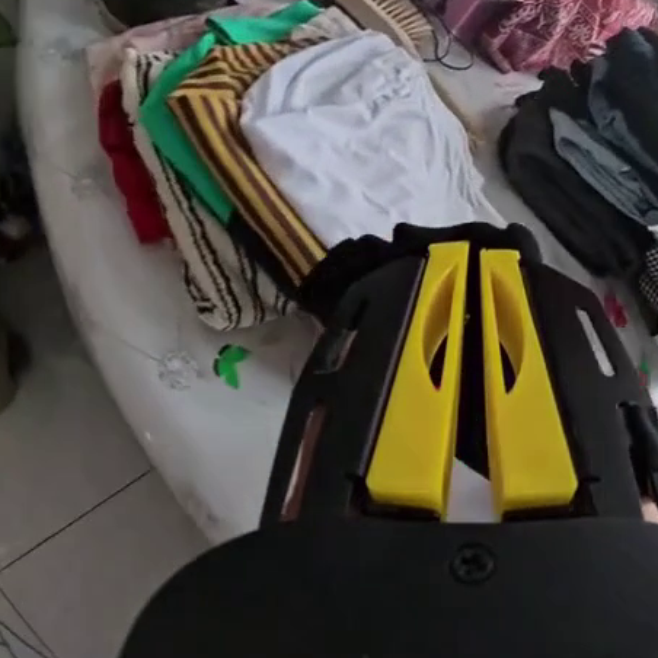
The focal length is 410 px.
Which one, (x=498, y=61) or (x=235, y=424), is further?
(x=498, y=61)

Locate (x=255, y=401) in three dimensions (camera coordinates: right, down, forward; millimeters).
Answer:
(-97, 93, 545)

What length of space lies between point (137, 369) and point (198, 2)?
0.550 meters

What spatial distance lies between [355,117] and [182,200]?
0.764 feet

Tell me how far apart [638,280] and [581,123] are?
51.4 centimetres

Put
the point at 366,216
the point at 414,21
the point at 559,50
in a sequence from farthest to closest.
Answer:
the point at 559,50 > the point at 414,21 > the point at 366,216

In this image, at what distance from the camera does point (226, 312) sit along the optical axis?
0.500 metres

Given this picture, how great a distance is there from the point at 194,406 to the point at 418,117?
0.494 metres

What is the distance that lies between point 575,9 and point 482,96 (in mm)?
565

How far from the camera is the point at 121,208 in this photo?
21.35 inches

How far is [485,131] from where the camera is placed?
956 millimetres

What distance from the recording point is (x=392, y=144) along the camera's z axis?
502 mm

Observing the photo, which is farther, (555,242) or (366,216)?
(555,242)

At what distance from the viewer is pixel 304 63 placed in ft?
1.510

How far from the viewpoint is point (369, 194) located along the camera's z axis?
465mm

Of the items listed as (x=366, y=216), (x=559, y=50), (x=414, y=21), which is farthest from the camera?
(x=559, y=50)

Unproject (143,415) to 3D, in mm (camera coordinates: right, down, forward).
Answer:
(-233, 110, 502)

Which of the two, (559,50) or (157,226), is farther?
(559,50)

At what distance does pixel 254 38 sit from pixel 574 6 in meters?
1.231

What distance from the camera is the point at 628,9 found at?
112.6cm

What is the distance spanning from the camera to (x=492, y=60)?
1101 millimetres

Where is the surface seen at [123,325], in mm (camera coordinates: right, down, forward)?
(-265, 5, 515)

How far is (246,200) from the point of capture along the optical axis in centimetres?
41.8
